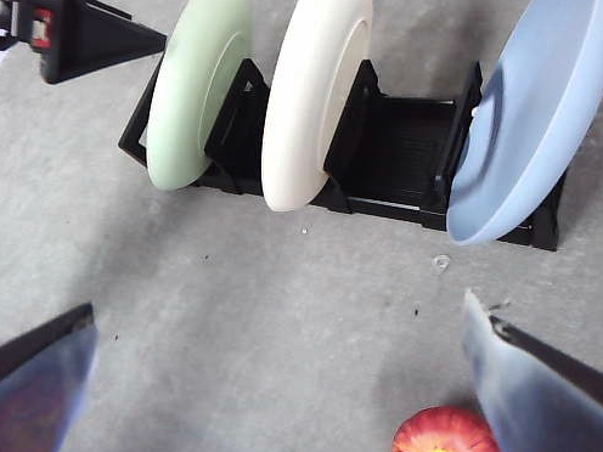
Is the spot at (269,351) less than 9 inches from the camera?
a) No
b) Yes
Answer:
a
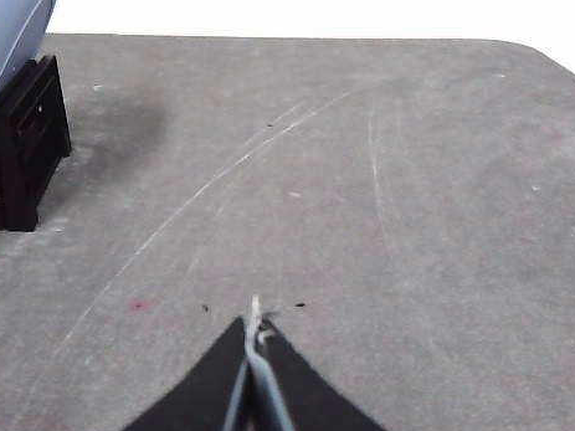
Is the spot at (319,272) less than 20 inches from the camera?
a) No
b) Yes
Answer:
b
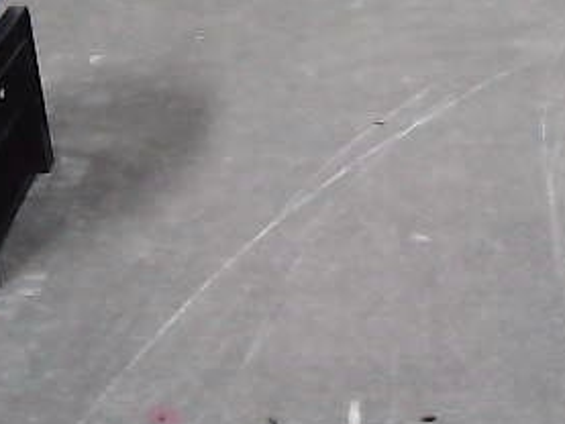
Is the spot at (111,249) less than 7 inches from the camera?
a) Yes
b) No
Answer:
b
